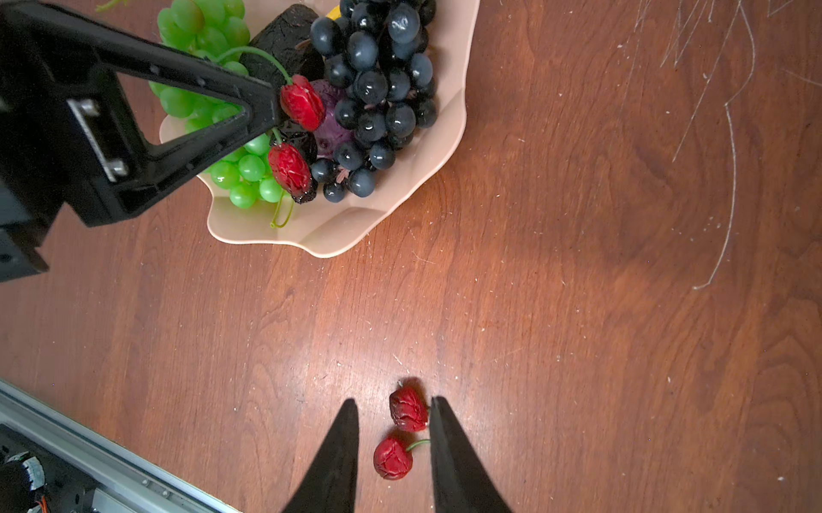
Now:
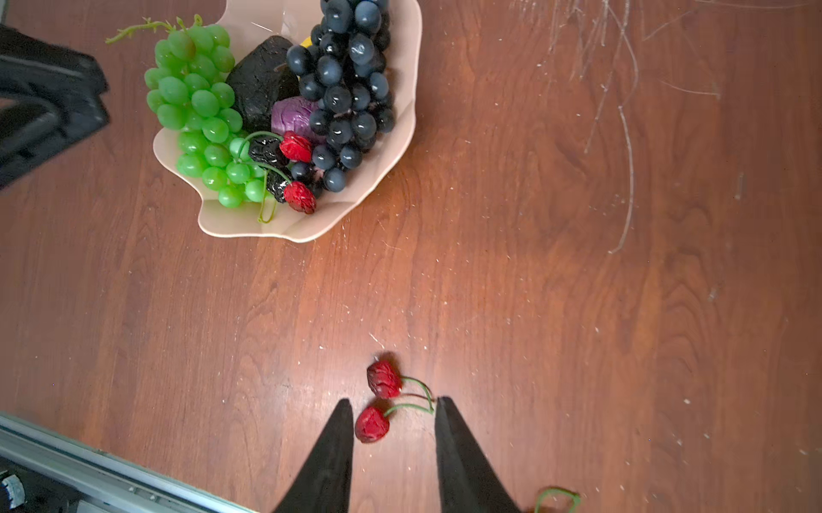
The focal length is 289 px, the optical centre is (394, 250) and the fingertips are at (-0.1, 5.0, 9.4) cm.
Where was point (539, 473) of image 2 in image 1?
out of view
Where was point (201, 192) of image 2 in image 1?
[211, 188]
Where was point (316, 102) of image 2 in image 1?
[344, 89]
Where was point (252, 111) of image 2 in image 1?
[268, 97]
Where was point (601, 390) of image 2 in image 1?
[668, 451]
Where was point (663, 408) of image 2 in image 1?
[748, 482]
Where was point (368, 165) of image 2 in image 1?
[402, 165]
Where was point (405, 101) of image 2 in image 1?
[451, 90]
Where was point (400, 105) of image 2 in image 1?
[444, 94]
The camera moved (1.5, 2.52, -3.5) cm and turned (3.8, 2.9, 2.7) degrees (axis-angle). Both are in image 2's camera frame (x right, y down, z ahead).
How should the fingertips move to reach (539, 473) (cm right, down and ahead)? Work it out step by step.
In image 1: out of view, so can't triangulate
Estimated depth ≈ 23.1 cm
Right of the camera ≈ 11.7 cm
Down from the camera ≈ 16.8 cm
From the fingertips = (right, down, depth) - fingertips = (11.7, 16.8, 23.1) - (-0.1, 5.0, 9.4) = (11.8, 11.8, 13.7) cm
Would the fingertips close on that exact spot? no
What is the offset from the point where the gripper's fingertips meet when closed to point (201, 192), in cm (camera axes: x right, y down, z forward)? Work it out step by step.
In image 1: (211, 188)
Lens distortion: small
Without the rotation = (211, 188) rotated by (-3.8, -2.9, -2.7) degrees = (190, 215)
Parallax in y = 215 - 192 = 23 px
Pixels from centre = 215 - 250 = -35 px
Depth = (focal length · move down - pixels from centre · move ahead) / parallax = (289 · 2.52 - (-35) · (-3.5)) / 23 = (728.28 - 122.5) / 23 = 605.78 / 23 = 26.3 cm
Right of the camera ≈ -17.5 cm
Down from the camera ≈ -4.9 cm
From the fingertips = (right, down, depth) - fingertips = (-17.5, -4.9, 26.3) - (-0.1, 5.0, 9.4) = (-17.4, -9.9, 16.9) cm
Would the fingertips close on that exact spot? no
